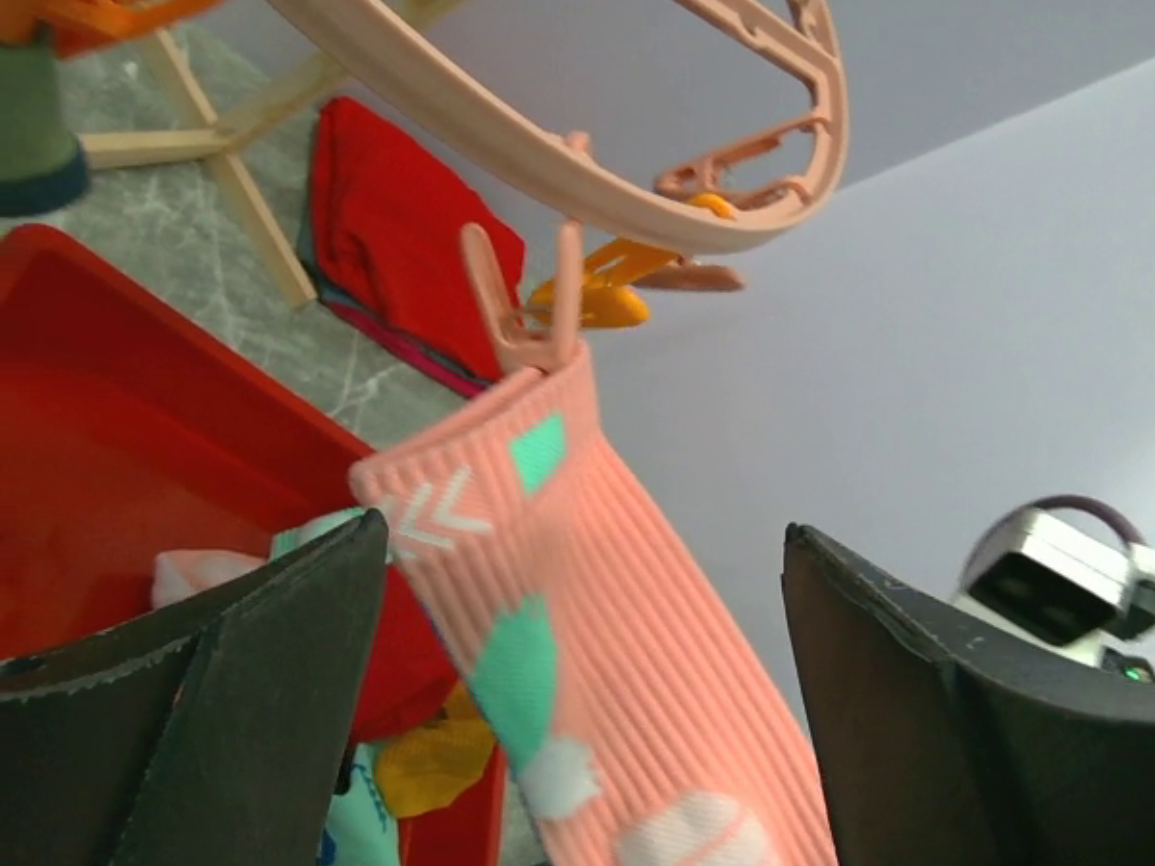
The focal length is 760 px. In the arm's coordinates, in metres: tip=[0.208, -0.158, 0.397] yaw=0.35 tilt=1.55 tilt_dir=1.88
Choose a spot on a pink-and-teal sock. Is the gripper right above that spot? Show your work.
Pink-and-teal sock: pixel (661, 759)
Where the gripper would land: (433, 578)
Gap right in the image ≈ 0.085 m
Gap up in the image ≈ -0.019 m
Image right, in the arm's axes = (cos(yaw), sin(yaw)) = (cos(0.35), sin(0.35)) = (0.939, 0.343)
Image up, in the arm's axes = (-sin(yaw), cos(yaw)) = (-0.343, 0.939)
Move = gap right * image right + gap up * image up = 0.085 * (0.939, 0.343) + (-0.019) * (-0.343, 0.939) = (0.086, 0.011) m
Target = tip + move = (0.208, -0.158) + (0.086, 0.011) = (0.294, -0.147) m
Distance to move = sqrt(0.086^2 + 0.011^2) = 0.087 m
Lined up (within 0.02 m)? 0.087 >= 0.02, so no
